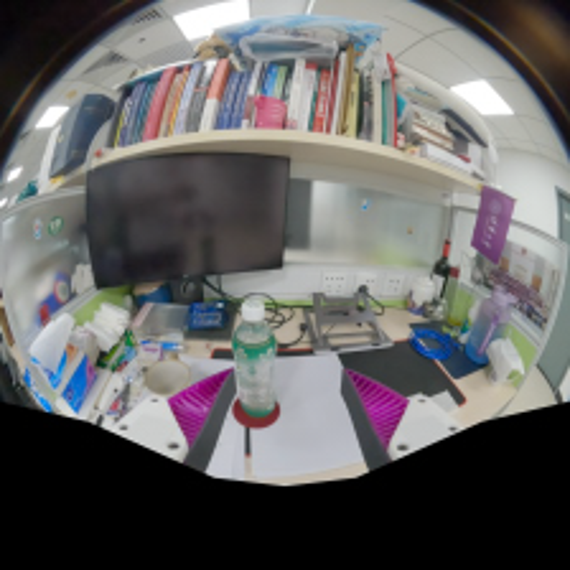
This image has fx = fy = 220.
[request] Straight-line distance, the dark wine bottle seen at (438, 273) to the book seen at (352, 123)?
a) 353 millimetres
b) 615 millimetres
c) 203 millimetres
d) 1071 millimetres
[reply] b)
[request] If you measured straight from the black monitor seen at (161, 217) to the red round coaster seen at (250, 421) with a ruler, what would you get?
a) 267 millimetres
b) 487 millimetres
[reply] b)
